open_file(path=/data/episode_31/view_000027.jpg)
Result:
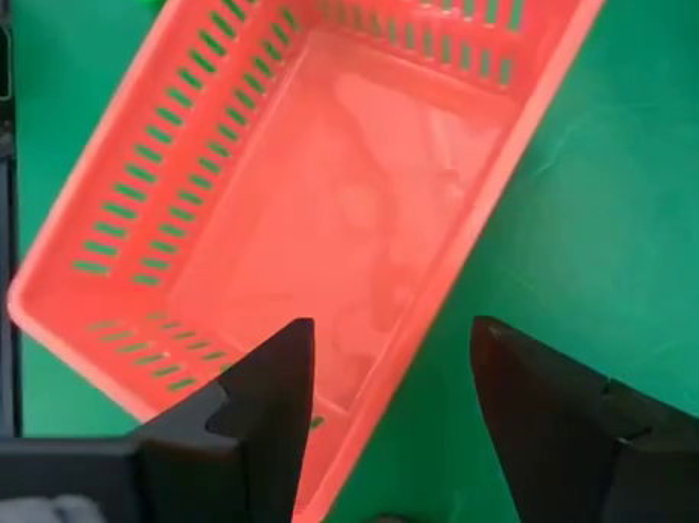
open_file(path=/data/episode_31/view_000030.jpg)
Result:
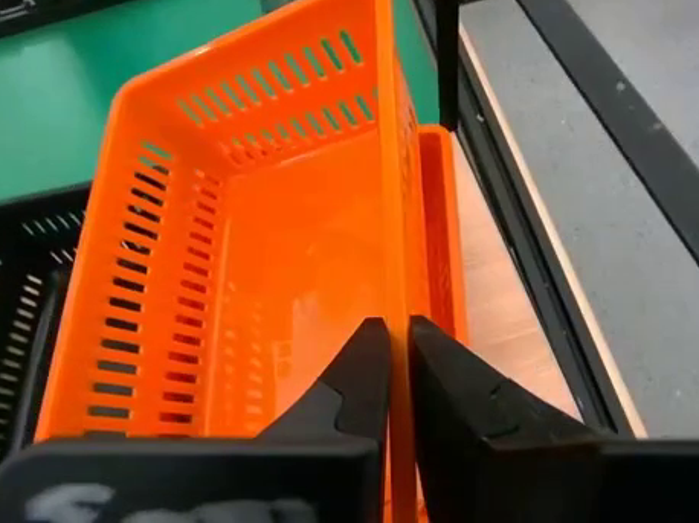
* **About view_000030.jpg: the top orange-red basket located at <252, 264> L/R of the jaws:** Left.
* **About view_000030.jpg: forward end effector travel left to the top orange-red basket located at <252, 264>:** 9 centimeters.
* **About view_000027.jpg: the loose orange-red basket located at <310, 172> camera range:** 20 centimeters.
